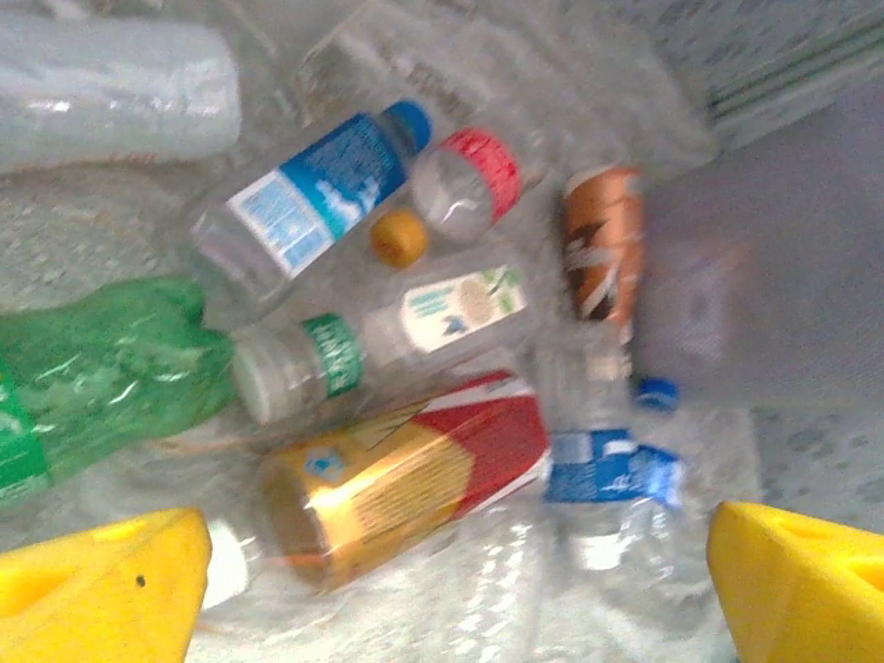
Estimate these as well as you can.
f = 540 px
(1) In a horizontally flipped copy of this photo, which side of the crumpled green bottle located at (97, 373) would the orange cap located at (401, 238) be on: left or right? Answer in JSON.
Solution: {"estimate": "left"}
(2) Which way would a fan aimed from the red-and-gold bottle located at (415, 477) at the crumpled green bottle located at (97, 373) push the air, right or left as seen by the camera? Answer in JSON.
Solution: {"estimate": "left"}
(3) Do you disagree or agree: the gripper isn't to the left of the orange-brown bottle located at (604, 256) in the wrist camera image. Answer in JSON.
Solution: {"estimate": "disagree"}
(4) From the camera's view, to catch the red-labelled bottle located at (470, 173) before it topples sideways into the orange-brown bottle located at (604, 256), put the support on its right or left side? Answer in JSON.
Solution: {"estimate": "right"}
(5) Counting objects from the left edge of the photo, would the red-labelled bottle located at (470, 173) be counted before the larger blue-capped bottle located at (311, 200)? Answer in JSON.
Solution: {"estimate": "no"}
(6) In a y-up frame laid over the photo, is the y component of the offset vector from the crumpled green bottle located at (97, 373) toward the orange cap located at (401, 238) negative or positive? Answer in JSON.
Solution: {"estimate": "positive"}
